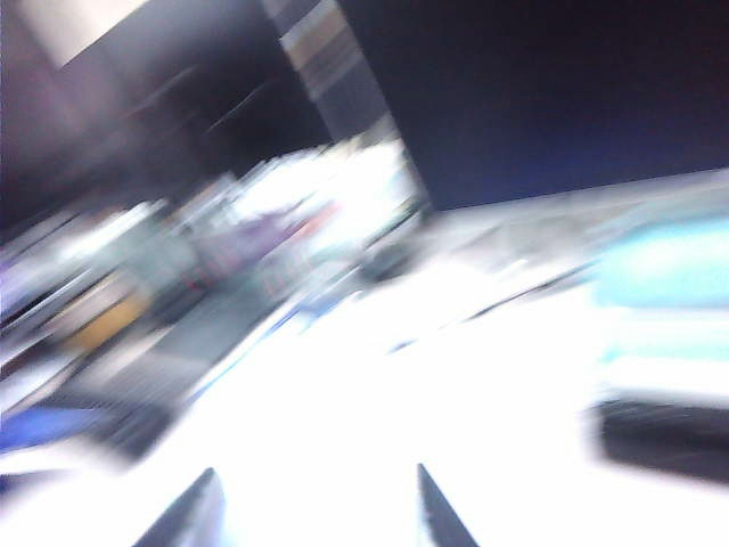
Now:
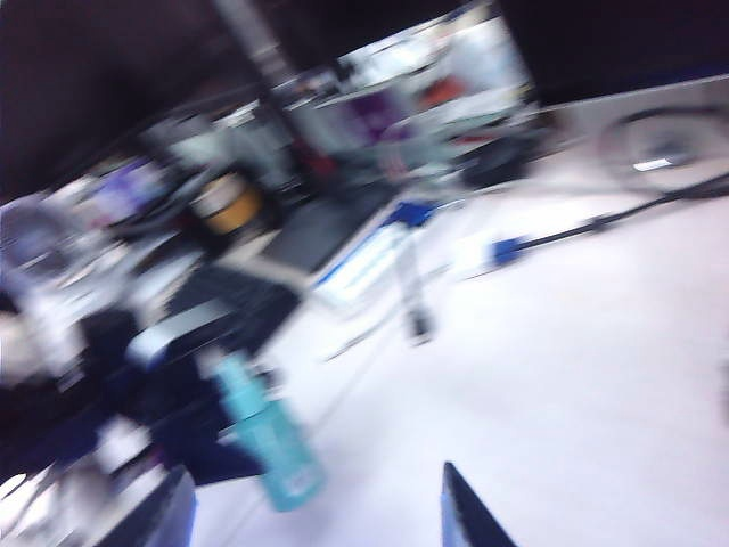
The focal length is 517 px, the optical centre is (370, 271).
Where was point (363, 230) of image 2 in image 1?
[263, 324]
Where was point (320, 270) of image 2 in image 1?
[221, 362]
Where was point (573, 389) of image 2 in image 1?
[473, 446]
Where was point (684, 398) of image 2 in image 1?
[560, 442]
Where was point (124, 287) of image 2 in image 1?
out of view
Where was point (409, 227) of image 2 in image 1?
[314, 316]
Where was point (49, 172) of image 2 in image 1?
out of view
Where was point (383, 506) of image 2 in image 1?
out of view
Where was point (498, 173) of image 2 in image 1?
[391, 270]
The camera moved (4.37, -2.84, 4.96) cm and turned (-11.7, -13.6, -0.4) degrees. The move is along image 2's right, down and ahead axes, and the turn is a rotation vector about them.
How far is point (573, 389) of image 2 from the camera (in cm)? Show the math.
In image 1: (473, 446)
Lens distortion: small
Without the rotation = (473, 446) rotated by (11.7, 13.6, 0.4) degrees = (600, 344)
Disparity in y = 344 − 389 = -45 px
Pixels from centre = 344 − 271 = 73 px
Depth = (focal length × move down − pixels from centre × move ahead) ÷ disparity = (517 × (-2.84) − 73 × 4.96) ÷ (-45) = (-1468.28 − 362.08) ÷ (-45) = -1830.36 ÷ (-45) = 40.7 cm
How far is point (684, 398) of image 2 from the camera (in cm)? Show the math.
In image 1: (560, 442)
Lens distortion: small
Without the rotation = (560, 442) rotated by (11.7, 13.6, 0.4) degrees = (701, 346)
Disparity in y = 346 − 398 = -52 px
Pixels from centre = 346 − 271 = 75 px
Depth = (focal length × move down − pixels from centre × move ahead) ÷ disparity = (517 × (-2.84) − 75 × 4.96) ÷ (-52) = (-1468.28 − 372) ÷ (-52) = -1840.28 ÷ (-52) = 35.4 cm
